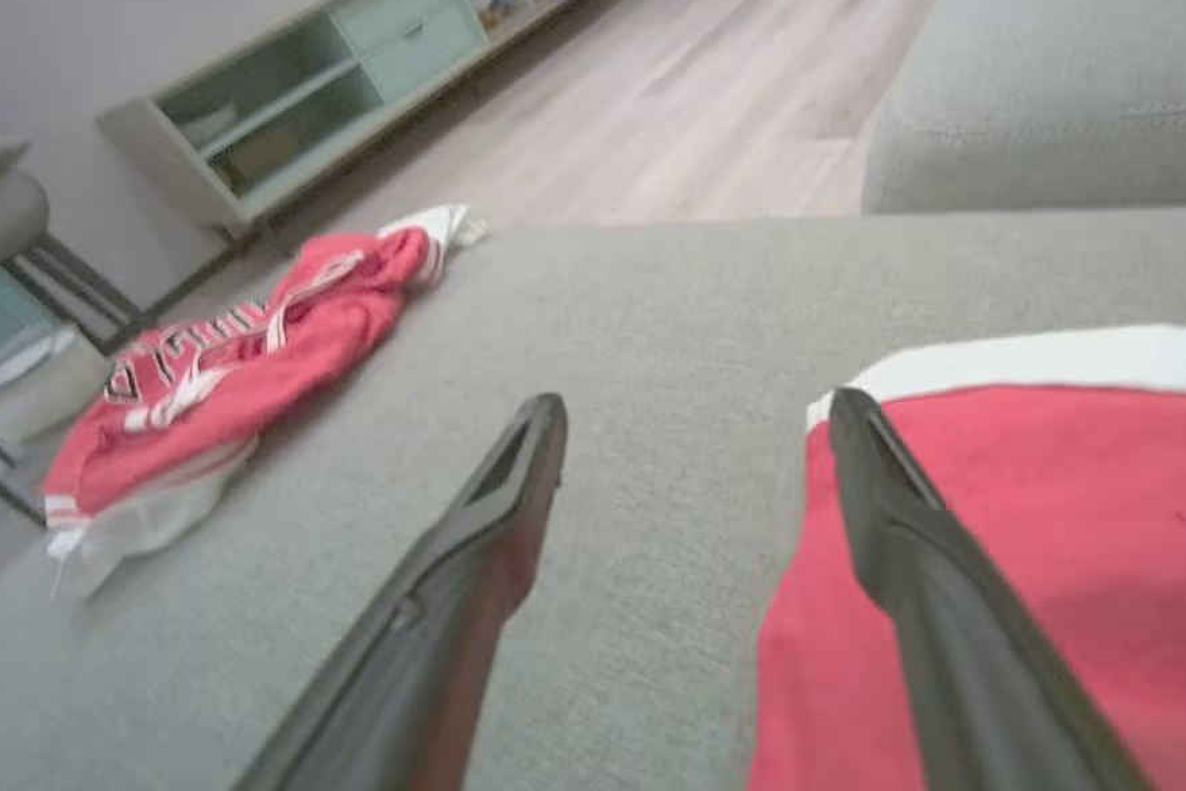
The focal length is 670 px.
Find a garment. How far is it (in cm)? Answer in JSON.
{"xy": [209, 377], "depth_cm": 37.0}
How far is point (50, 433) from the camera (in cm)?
158.7
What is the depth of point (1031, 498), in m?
0.127
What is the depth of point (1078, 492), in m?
0.123
